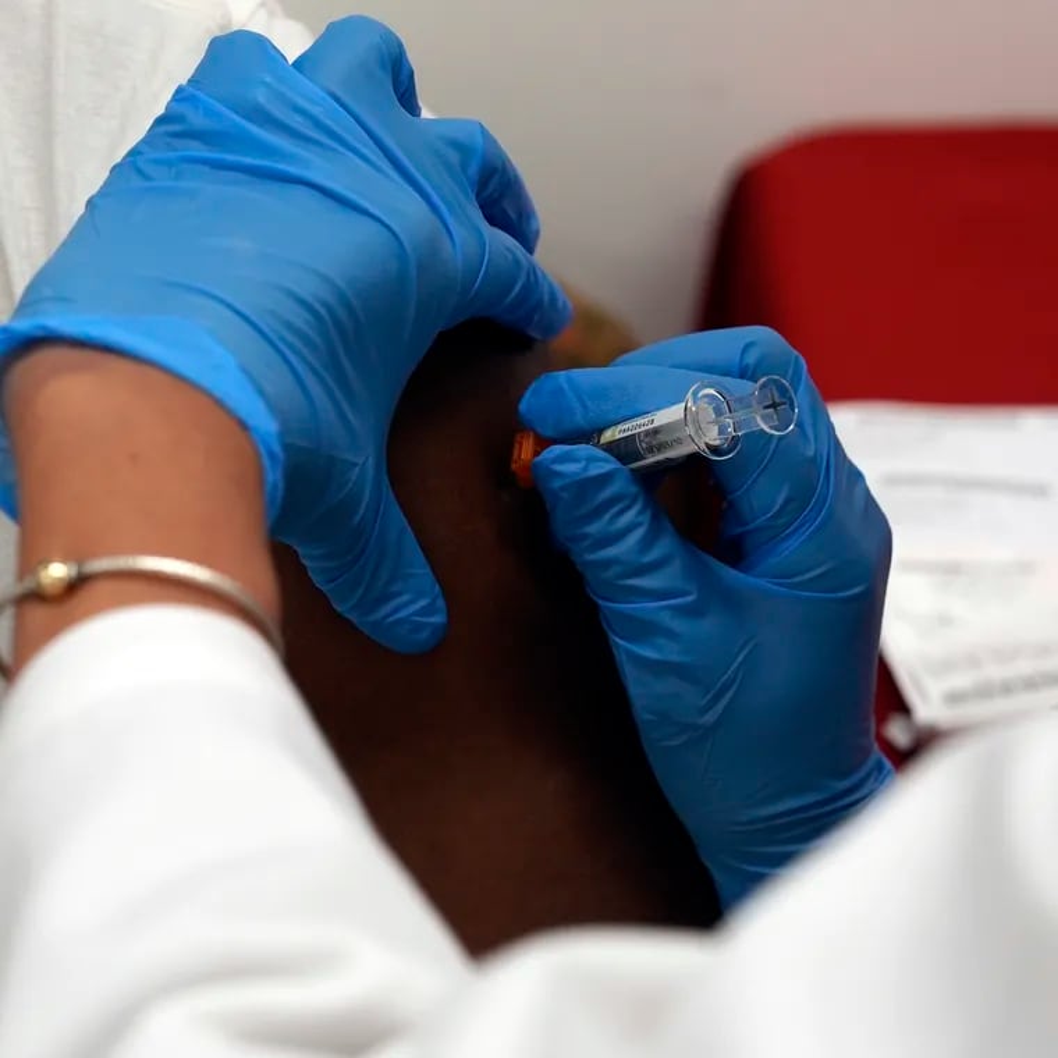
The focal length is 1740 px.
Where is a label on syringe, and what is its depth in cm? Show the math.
Position in the image: (646, 439)
Edge pixels: (589, 443), (685, 432)
Apparent span = √((685 − 589)² + (443 − 432)²) = 97 px
Real span ≈ 2.7 cm
Distance from the camera = focal length × real span ÷ apparent span = 1740 × 2.7 ÷ 97 = 48.4 cm
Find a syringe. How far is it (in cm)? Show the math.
Position in the image: (681, 428)
Edge pixels: (511, 464), (795, 403)
Apparent span = √((795 − 511)² + (464 − 403)²) = 290 px
Real span ≈ 8.1 cm
Distance from the camera = focal length × real span ÷ apparent span = 1740 × 8.1 ÷ 290 = 48.6 cm
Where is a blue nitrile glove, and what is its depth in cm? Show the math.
Position in the image: (742, 621)
Edge pixels: (659, 345), (801, 847)
Apparent span = √((801 − 659)² + (847 − 345)²) = 522 px
Real span ≈ 15.3 cm
Distance from the camera = focal length × real span ÷ apparent span = 1740 × 15.3 ÷ 522 = 51.0 cm
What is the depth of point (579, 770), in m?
0.528
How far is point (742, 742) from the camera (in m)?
0.515
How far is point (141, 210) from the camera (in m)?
0.463
